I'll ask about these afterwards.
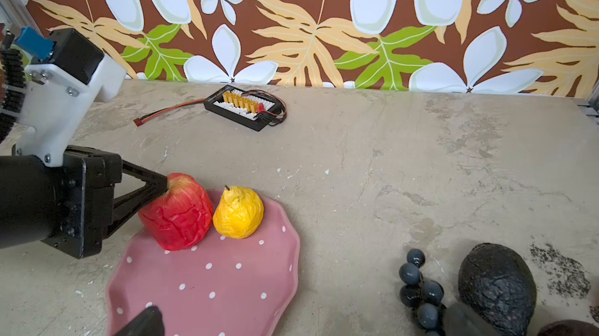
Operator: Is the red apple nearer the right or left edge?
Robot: Left.
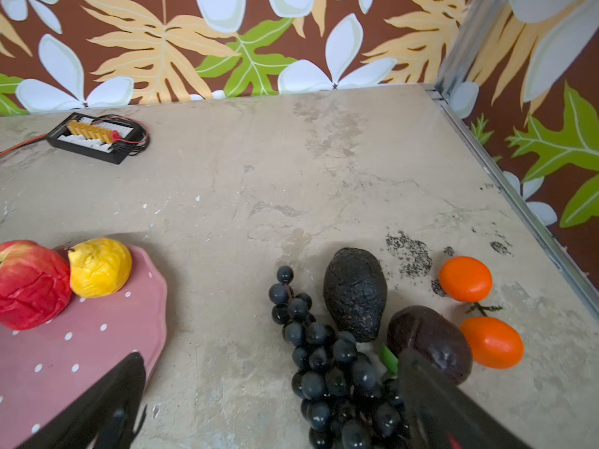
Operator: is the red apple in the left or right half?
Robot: Left.
